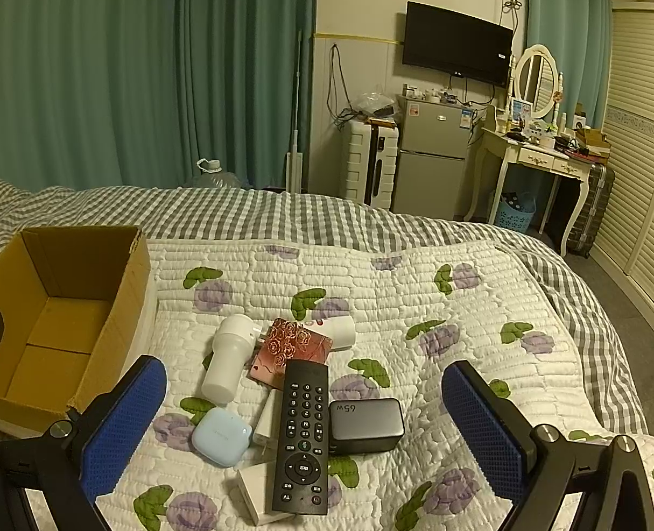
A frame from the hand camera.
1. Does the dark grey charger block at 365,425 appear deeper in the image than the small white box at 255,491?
yep
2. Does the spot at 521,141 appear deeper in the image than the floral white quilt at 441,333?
yep
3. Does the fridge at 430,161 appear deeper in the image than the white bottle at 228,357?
yep
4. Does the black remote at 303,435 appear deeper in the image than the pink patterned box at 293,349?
nope
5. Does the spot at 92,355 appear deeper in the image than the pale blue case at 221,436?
nope
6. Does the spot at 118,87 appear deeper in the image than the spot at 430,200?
nope
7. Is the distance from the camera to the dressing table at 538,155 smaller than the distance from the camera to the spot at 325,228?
nope
